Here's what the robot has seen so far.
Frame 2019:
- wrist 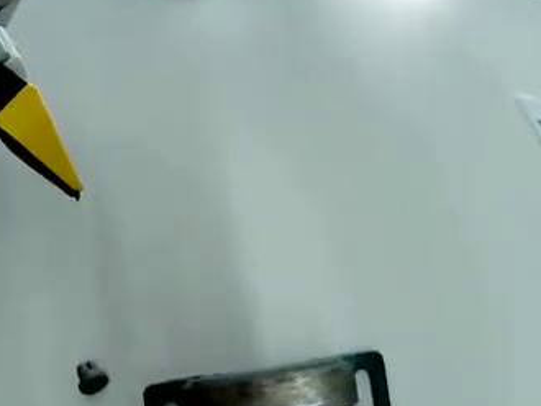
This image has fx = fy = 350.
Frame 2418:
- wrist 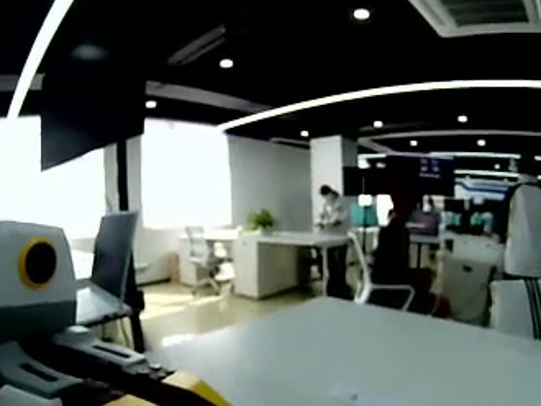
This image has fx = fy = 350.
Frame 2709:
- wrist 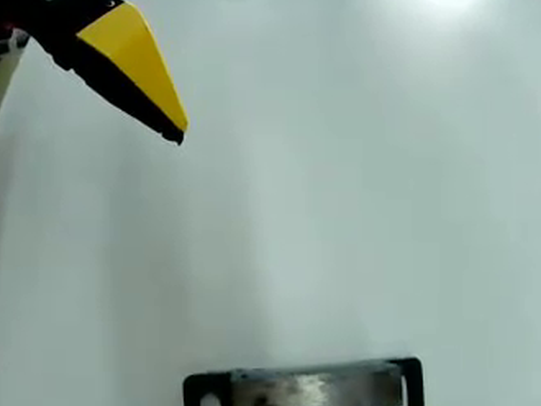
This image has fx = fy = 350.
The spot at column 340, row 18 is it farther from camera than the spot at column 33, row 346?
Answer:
Yes
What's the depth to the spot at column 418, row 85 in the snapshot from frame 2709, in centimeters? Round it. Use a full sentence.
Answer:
The camera's distance to the spot at column 418, row 85 in the snapshot from frame 2709 comes out to 28 cm.
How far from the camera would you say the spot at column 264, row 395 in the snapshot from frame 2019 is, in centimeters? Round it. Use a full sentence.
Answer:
From the look of it, the spot at column 264, row 395 in the snapshot from frame 2019 is 13 cm from the camera.
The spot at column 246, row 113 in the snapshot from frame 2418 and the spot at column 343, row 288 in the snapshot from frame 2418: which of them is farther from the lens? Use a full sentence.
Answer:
Between the spot at column 246, row 113 in the snapshot from frame 2418 and the spot at column 343, row 288 in the snapshot from frame 2418, the more distant from the lens is the spot at column 246, row 113 in the snapshot from frame 2418.
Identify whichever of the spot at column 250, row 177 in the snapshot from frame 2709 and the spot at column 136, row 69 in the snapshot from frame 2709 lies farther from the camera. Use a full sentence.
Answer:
Of the two, the spot at column 250, row 177 in the snapshot from frame 2709 and the spot at column 136, row 69 in the snapshot from frame 2709, the farther is the spot at column 250, row 177 in the snapshot from frame 2709.
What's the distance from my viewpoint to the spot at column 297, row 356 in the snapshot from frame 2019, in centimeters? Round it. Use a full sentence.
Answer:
Looking through the camera, the spot at column 297, row 356 in the snapshot from frame 2019 is about 18 cm away.
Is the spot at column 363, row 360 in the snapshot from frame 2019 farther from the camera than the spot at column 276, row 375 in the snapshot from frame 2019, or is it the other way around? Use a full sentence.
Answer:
Of the two, the spot at column 363, row 360 in the snapshot from frame 2019 and the spot at column 276, row 375 in the snapshot from frame 2019, the farther is the spot at column 363, row 360 in the snapshot from frame 2019.
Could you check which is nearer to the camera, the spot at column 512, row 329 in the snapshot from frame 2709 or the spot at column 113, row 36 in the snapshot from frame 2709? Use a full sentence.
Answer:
Comparing how far the spot at column 512, row 329 in the snapshot from frame 2709 and the spot at column 113, row 36 in the snapshot from frame 2709 are from the camera, the nearer is the spot at column 113, row 36 in the snapshot from frame 2709.
